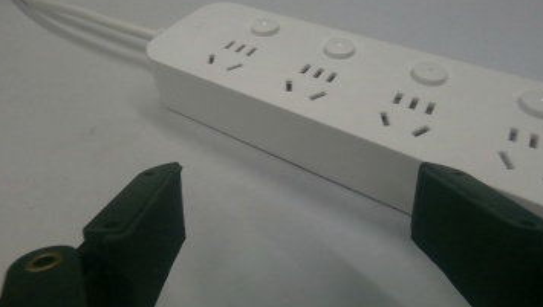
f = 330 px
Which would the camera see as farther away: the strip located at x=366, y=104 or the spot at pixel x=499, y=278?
the strip located at x=366, y=104
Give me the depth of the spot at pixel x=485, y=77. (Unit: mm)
143 mm
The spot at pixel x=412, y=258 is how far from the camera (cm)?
12 cm
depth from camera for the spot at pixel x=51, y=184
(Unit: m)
0.15 m
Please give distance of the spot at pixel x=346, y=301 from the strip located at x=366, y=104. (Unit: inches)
3 in
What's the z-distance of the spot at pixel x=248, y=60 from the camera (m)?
0.15 m
